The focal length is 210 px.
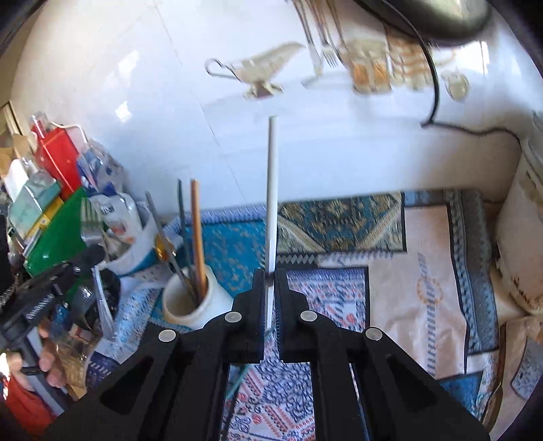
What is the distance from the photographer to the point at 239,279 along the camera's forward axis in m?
0.368

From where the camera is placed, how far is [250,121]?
0.280 metres

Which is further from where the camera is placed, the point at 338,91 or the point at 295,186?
the point at 295,186

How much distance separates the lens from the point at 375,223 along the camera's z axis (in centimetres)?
33.4

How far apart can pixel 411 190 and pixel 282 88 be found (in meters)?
0.267

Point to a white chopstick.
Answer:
(272, 190)

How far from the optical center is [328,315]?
27.7 centimetres

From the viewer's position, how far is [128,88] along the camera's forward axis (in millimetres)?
249

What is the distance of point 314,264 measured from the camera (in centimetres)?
34.5

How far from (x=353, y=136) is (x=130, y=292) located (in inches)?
20.29

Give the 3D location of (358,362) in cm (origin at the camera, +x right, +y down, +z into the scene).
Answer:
(3.5, 5.2, 6.0)

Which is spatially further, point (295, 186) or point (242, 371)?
point (295, 186)

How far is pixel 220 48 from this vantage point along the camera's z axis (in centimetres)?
19.8

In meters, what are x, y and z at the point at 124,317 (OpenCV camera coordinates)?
(-0.314, 0.208, 0.353)

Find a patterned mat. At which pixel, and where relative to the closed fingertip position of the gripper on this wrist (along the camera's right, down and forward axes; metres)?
(424, 271), offset (0.258, 0.041, 0.132)

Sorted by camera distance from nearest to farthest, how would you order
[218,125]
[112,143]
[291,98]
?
[291,98] < [218,125] < [112,143]

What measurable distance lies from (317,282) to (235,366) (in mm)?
187

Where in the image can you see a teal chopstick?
[238,383]

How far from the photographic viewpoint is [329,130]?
26.5 centimetres

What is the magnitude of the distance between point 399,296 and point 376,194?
0.173 m

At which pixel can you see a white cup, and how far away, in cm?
[190, 305], 30.1 cm
